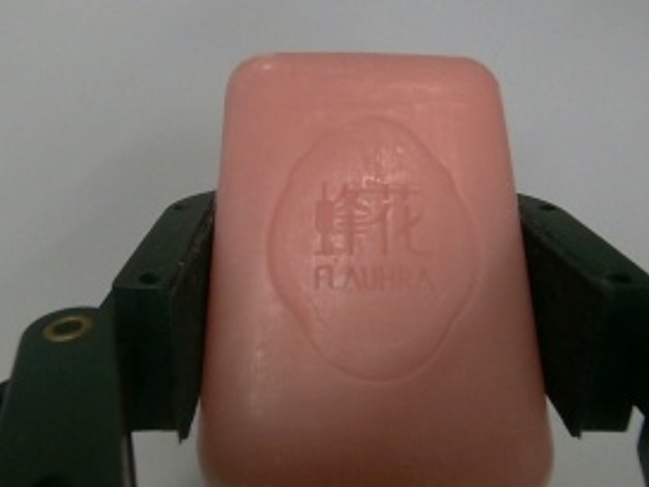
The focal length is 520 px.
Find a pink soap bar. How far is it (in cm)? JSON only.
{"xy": [375, 373], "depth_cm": 6.8}
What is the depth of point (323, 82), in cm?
7.9
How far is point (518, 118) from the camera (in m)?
0.173
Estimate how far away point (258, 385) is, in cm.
6.8
